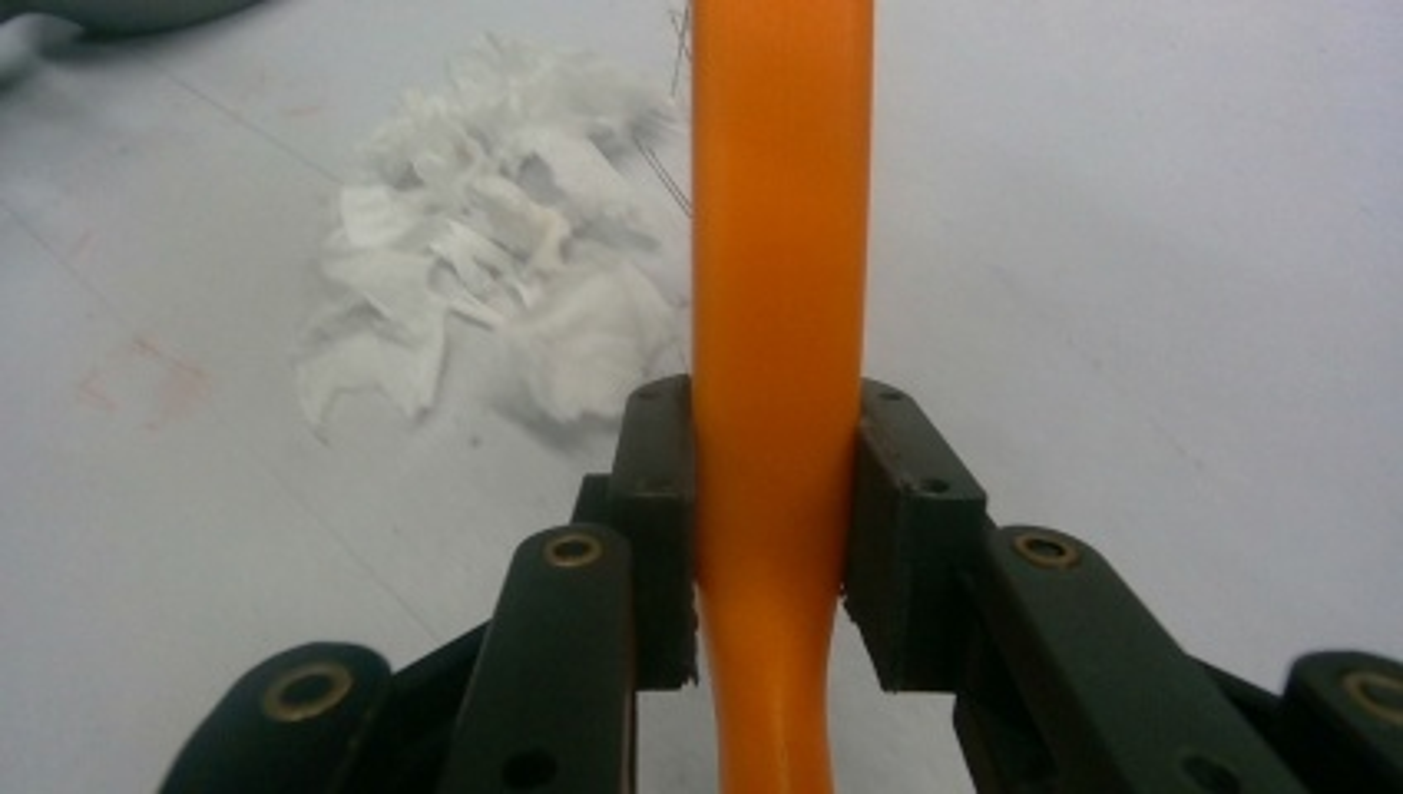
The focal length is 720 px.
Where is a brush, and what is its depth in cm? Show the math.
Pixel: (779, 213)
Edge pixels: (693, 397), (858, 397)
Span in pixels = 858 − 693 = 165 px
Physical span ≈ 2.1 cm
Distance = focal length × physical span ÷ span in pixels = 720 × 2.1 ÷ 165 = 9.2 cm
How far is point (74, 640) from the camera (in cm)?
19.8
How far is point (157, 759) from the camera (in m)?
0.18
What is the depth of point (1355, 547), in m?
0.16
